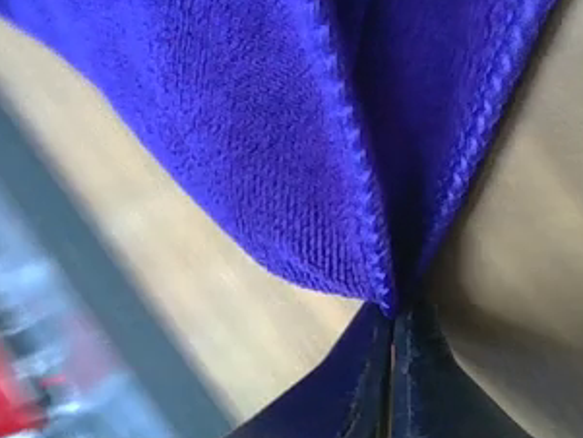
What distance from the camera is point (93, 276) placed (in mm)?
412

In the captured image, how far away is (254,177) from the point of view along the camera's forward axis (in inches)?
5.81

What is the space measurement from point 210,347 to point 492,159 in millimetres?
209

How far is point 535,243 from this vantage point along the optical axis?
0.109 meters

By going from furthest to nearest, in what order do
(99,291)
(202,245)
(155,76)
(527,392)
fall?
(99,291) → (202,245) → (155,76) → (527,392)

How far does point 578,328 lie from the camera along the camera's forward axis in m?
0.110

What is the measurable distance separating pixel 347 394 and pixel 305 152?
53 mm

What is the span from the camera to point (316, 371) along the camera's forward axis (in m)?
0.105

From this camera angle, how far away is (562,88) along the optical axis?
0.090 m

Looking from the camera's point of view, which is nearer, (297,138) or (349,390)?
(349,390)

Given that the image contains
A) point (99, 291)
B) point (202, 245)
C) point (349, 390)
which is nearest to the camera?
point (349, 390)

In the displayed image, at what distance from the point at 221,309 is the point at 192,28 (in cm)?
13.4

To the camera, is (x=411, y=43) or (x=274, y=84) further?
(x=274, y=84)

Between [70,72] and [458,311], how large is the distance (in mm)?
174

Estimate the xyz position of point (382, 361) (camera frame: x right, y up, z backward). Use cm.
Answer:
(1.3, -2.0, -10.8)

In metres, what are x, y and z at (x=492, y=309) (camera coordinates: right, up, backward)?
(0.034, -0.015, -0.127)

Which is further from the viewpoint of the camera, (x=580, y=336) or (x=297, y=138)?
(x=297, y=138)

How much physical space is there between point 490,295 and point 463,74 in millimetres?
42

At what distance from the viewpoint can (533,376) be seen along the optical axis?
0.127 m

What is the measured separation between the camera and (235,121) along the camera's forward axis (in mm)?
145

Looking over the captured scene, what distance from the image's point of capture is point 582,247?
101 millimetres

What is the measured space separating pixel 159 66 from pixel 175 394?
0.266m

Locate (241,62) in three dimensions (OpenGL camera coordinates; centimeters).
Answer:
(-0.8, 2.7, -13.7)
